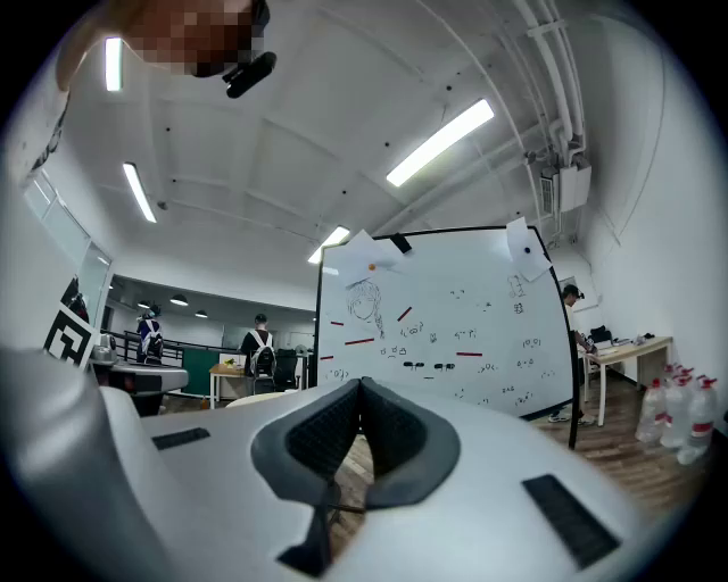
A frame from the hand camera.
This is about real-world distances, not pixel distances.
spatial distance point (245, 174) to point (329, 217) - 1.67 m
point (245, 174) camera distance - 2.12 m
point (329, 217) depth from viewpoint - 3.10 m
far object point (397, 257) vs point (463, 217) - point (463, 217)
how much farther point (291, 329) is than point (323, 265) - 3.46 m
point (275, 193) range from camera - 2.56 m
